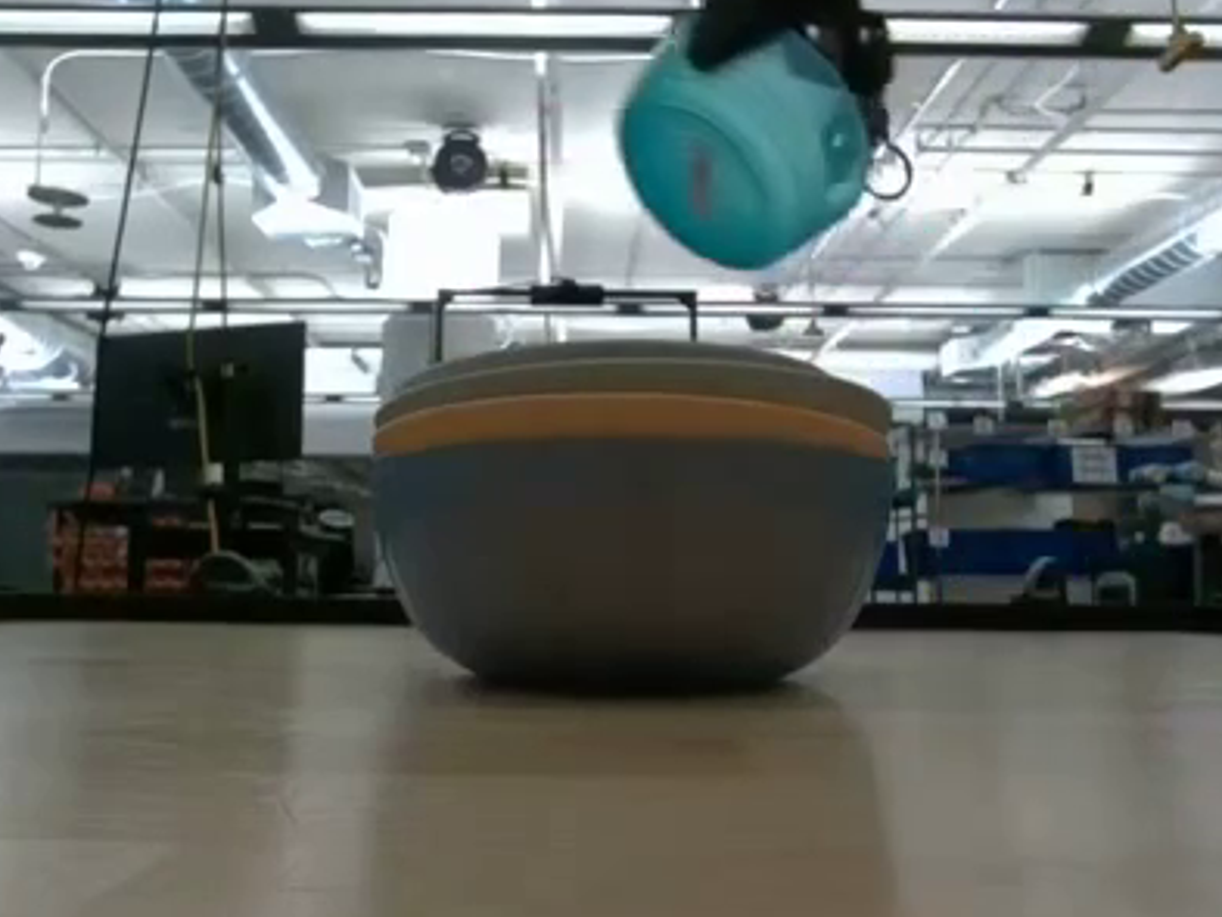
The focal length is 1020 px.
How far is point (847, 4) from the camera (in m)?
0.434
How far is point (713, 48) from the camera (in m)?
0.415
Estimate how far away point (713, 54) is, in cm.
41.6
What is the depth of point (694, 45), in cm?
42.0
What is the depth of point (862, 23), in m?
0.477
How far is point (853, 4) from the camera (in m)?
0.435
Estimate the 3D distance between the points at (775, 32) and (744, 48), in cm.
1.5
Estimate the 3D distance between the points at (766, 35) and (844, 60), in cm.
9.3
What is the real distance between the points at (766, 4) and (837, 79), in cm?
10.3
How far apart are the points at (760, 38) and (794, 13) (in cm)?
1.7
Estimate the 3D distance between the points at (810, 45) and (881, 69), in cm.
5.3
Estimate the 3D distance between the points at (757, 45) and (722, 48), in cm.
1.8
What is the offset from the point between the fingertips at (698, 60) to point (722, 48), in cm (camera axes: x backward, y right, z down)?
0.5, 1.0, -0.3
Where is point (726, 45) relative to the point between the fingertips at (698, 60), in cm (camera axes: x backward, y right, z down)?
0.5, 1.1, -0.5
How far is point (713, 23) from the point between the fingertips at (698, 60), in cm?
1.5
